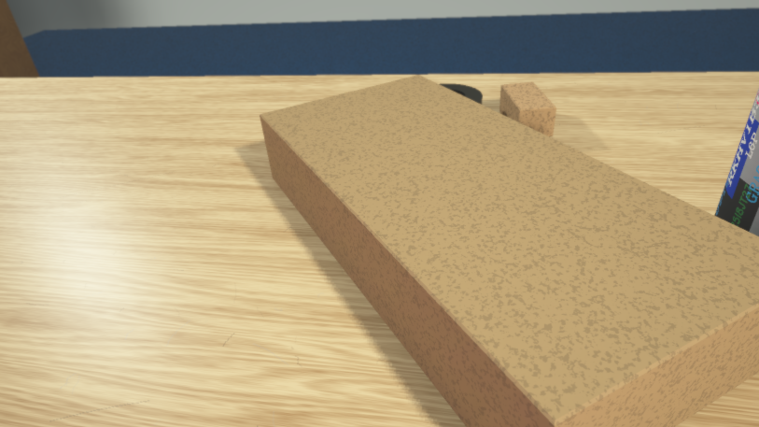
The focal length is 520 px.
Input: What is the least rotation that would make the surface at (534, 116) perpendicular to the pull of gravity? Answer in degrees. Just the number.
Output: 90
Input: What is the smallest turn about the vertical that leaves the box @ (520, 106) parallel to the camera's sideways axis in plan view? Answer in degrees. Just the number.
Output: 87
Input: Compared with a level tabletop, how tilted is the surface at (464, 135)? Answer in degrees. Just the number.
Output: 0
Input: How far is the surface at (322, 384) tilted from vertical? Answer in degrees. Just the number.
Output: 90
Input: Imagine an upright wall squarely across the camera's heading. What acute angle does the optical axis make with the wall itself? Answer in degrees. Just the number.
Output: 57
